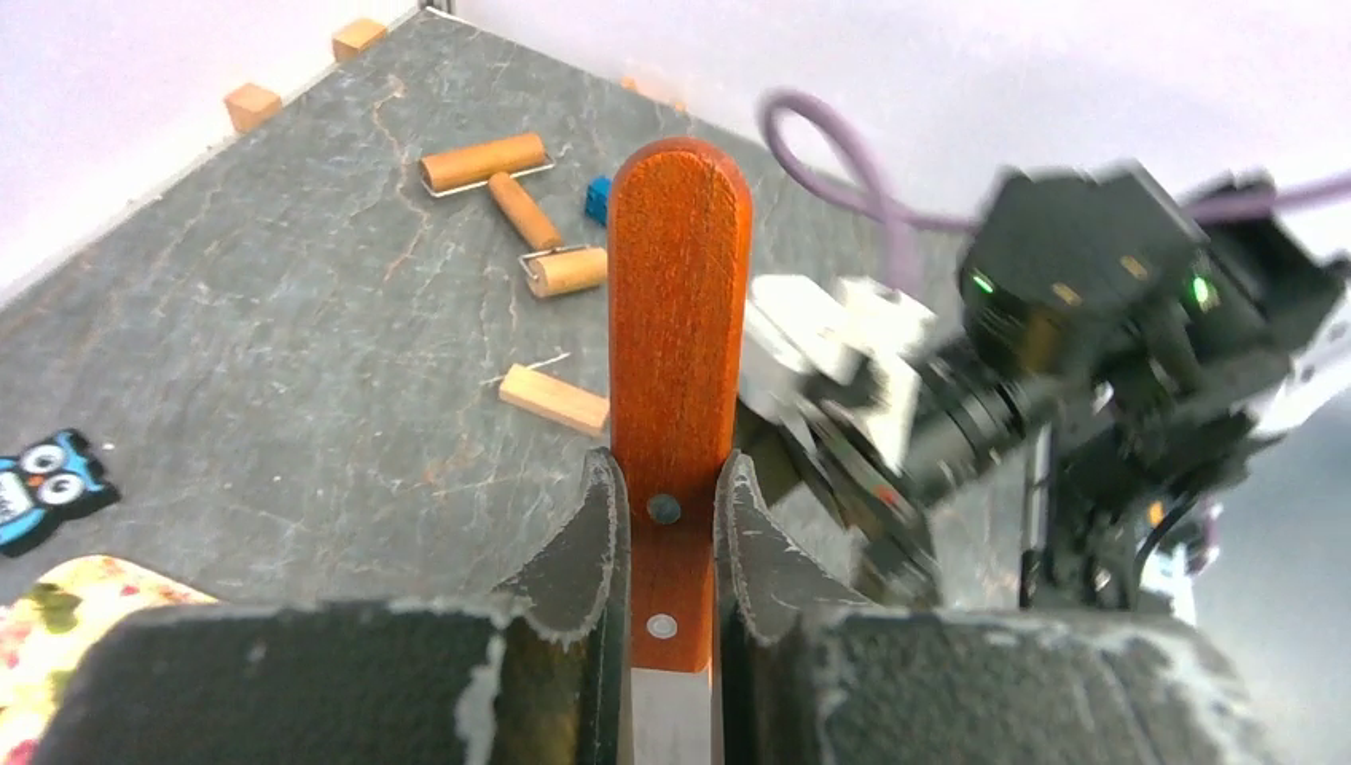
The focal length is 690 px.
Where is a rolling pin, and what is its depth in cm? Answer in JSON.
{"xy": [564, 270], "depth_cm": 51.9}
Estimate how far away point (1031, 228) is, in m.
0.229
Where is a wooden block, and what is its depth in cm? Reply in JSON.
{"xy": [250, 104], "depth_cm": 57.8}
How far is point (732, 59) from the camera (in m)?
0.706
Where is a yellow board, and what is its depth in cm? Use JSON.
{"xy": [96, 588], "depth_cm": 35.8}
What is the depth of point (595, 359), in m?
0.519
